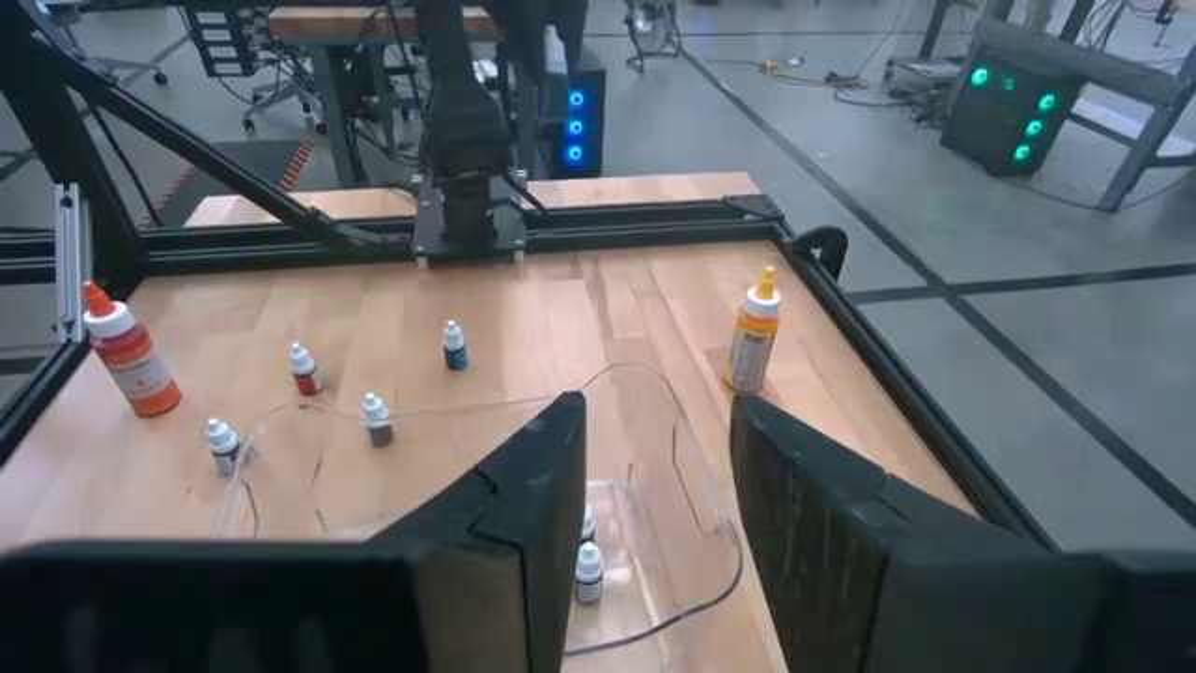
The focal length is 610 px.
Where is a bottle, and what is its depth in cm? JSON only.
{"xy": [122, 343], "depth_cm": 44.7}
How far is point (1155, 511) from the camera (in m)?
1.559
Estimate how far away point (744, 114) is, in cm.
389.9
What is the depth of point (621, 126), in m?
3.616
